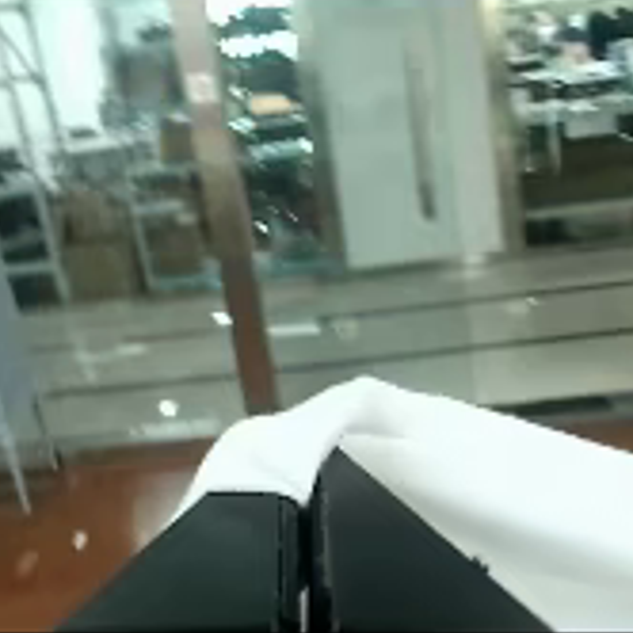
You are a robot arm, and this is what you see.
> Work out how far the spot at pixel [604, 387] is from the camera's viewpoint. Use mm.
1699
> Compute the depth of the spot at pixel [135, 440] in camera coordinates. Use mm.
1761
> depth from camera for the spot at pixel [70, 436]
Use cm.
176.1
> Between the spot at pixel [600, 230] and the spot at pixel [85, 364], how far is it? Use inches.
38.4
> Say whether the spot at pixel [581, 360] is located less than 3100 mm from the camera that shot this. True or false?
true
